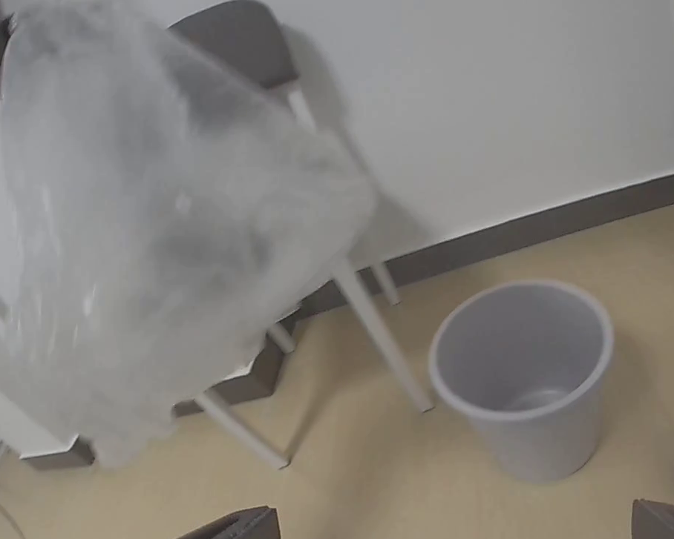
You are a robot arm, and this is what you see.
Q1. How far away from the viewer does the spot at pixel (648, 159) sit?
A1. 73.8 centimeters.

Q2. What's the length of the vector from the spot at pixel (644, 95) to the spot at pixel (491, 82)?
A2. 37.1 centimeters.

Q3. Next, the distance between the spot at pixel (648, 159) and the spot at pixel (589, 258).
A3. 31.0 centimeters.

